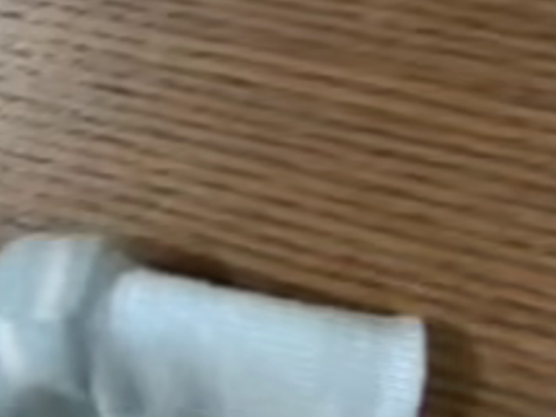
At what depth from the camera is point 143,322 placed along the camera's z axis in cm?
9.6

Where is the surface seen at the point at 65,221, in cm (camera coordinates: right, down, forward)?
(-2.6, 0.2, 10.1)

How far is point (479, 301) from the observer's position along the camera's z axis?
0.305 feet

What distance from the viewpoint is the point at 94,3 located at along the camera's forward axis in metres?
0.098

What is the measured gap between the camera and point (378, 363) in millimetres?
92

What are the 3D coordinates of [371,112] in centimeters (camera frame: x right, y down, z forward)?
(1.0, -1.0, 9.4)

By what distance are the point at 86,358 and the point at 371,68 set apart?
0.047 metres

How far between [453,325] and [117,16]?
5.2 cm

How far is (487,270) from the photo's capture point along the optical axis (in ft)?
0.304

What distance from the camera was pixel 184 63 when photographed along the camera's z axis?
97mm

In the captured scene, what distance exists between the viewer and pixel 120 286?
97 millimetres

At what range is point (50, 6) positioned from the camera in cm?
9.9

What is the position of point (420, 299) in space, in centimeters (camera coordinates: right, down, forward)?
(1.5, 1.0, 9.4)

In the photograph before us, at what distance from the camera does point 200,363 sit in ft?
0.314

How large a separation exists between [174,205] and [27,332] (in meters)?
0.024

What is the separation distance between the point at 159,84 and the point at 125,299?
1.00 inches
